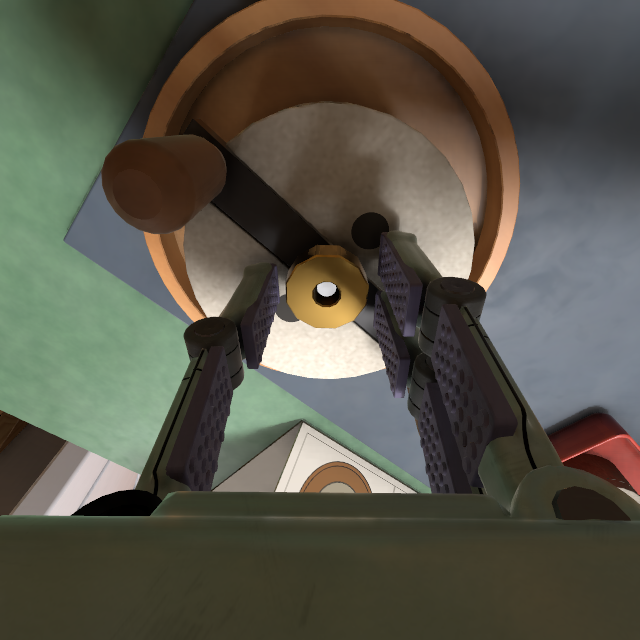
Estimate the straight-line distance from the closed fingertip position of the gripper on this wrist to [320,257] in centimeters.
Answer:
1.7

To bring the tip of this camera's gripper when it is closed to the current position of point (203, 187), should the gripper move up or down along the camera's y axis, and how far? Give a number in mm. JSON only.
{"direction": "up", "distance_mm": 31}

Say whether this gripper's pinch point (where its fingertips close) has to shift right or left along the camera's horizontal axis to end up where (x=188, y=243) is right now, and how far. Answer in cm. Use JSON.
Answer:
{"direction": "left", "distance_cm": 6.0}

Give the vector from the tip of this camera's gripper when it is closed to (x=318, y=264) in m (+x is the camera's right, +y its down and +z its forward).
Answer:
(-0.004, -0.014, -0.003)

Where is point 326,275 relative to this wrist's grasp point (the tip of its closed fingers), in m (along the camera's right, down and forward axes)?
(0.000, -0.010, -0.001)

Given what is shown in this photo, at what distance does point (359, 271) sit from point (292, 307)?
3.1 centimetres

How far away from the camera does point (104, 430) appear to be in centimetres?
36.0

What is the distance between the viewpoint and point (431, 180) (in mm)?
131

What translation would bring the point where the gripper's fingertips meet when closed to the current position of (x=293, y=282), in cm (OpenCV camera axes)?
(-1.3, -0.8, 0.1)

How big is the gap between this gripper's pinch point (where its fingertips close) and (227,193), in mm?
60

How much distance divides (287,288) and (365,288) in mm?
31

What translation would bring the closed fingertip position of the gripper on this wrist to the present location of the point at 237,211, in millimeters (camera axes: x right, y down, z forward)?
(-37, -38, 9)

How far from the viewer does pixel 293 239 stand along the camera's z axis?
14.5 centimetres

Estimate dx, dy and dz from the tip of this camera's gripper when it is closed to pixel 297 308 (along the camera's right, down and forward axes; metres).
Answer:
(-0.012, 0.002, 0.007)

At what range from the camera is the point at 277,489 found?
0.31m

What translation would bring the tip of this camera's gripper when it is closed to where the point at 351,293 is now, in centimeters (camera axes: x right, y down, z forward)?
(1.0, -0.4, 0.3)

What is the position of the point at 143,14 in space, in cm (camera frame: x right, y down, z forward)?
(-9.5, -16.5, 18.1)

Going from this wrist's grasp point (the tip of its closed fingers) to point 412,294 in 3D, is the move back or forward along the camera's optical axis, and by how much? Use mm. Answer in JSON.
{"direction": "back", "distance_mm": 36}

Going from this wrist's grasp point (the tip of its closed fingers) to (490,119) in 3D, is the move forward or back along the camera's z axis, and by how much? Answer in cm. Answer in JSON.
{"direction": "forward", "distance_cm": 2.9}

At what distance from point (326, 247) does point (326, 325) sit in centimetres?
3.2
